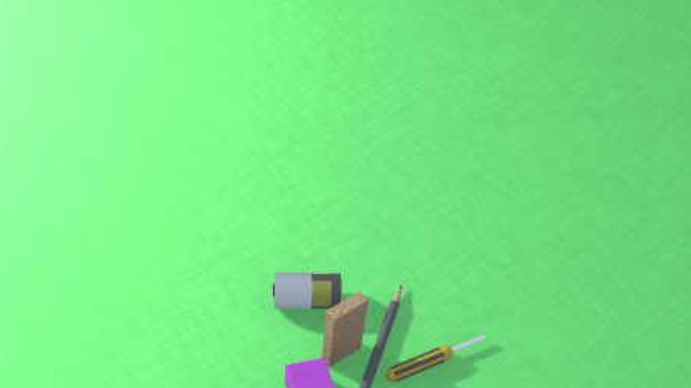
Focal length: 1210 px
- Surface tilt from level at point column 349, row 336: 90 degrees
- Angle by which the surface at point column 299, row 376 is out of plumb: 89 degrees
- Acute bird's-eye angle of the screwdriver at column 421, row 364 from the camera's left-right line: 27 degrees
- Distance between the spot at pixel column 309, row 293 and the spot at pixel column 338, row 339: 6.4 cm
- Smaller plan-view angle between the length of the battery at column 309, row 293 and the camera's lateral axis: 2 degrees
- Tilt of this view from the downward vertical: 36 degrees
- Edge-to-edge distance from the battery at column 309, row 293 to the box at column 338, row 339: 2.8 cm
